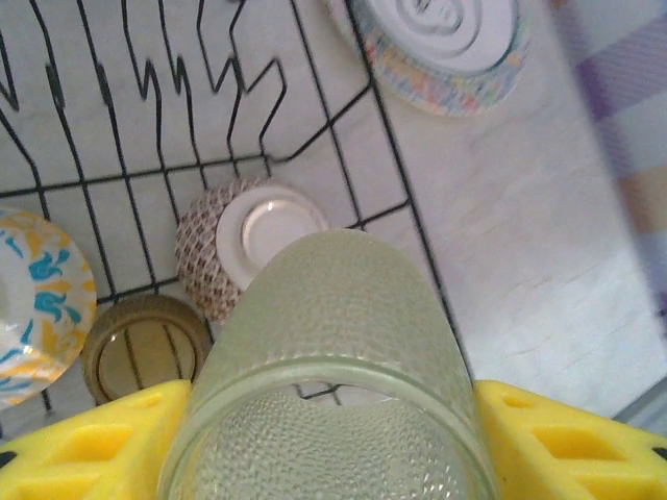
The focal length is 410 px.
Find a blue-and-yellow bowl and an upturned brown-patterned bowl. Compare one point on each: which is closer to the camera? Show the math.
Blue-and-yellow bowl: at (30, 302), depth ≈ 20.6 cm
Upturned brown-patterned bowl: at (249, 234), depth ≈ 24.0 cm
Depths: 20.6 < 24.0
Closer: blue-and-yellow bowl
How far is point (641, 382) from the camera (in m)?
0.485
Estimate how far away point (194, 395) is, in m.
0.069
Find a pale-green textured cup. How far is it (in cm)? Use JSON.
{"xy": [334, 344], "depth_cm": 6.5}
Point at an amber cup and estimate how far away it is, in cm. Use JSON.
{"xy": [141, 350], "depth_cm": 19.3}
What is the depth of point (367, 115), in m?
0.390
